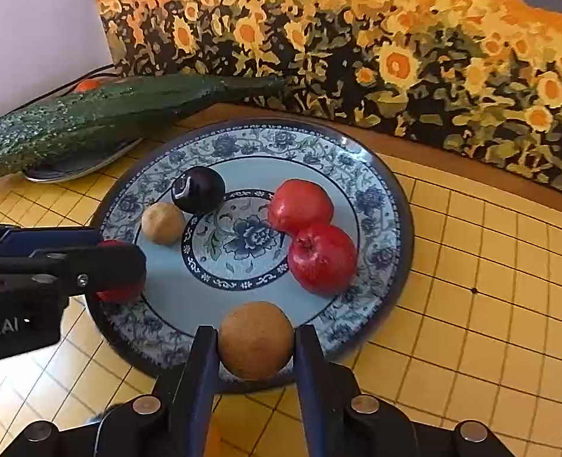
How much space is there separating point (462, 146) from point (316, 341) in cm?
19.0

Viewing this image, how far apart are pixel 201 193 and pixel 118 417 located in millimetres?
135

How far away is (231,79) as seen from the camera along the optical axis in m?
0.237

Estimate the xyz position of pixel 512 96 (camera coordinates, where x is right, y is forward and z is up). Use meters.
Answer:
(0.147, 0.184, 0.084)

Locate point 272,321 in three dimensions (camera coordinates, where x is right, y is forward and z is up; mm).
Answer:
(-3, 110, -29)

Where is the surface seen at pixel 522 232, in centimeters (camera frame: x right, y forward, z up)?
(14.6, 18.3, -0.1)

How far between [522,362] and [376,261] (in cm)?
9.2

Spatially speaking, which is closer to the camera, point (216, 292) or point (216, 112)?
point (216, 292)

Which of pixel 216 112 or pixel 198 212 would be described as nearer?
pixel 198 212

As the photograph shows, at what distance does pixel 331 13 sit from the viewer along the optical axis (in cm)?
20.3

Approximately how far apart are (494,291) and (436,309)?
3.6 cm

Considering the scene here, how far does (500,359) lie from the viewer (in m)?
0.141

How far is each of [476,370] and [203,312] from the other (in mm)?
132

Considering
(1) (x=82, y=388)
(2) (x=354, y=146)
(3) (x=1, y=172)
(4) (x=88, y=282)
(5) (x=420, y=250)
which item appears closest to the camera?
(4) (x=88, y=282)

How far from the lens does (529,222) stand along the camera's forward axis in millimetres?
187

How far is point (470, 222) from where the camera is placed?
0.627ft

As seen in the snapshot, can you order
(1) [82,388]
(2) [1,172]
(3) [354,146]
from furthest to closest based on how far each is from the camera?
(2) [1,172]
(3) [354,146]
(1) [82,388]

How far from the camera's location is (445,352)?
147 millimetres

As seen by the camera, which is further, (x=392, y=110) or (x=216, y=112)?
(x=216, y=112)

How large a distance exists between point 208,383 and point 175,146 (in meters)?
0.175

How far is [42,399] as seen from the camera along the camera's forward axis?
14.3 cm

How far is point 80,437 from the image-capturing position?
0.064 meters

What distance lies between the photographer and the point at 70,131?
0.707 ft
